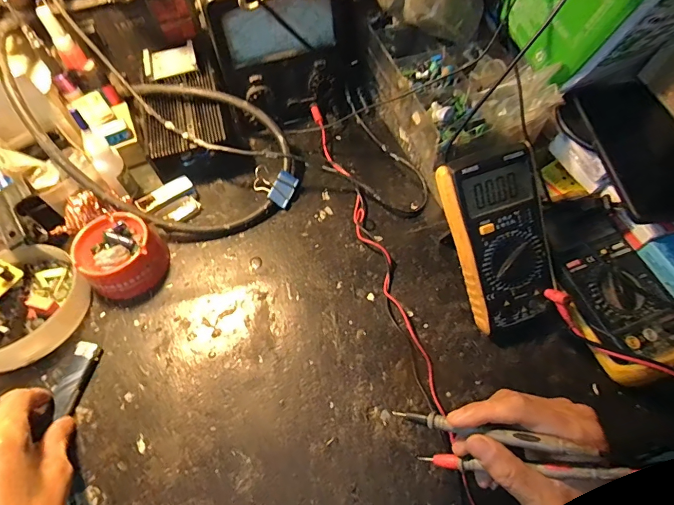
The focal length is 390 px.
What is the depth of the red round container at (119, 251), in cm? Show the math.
Endpoints: (91, 221), (150, 292)
Actual size ≈ 10.1 cm
Apparent size = √((150 − 91)² + (292 − 221)²) = 92 px
Distance = focal length × actual size ÷ apparent size = 390 × 10.1 ÷ 92 = 42.8 cm
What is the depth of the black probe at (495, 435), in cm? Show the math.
Endpoints: (391, 415), (599, 453)
Actual size ≈ 15.3 cm
Apparent size = √((599 − 391)² + (453 − 415)²) = 211 px
Distance = focal length × actual size ÷ apparent size = 390 × 15.3 ÷ 211 = 28.3 cm
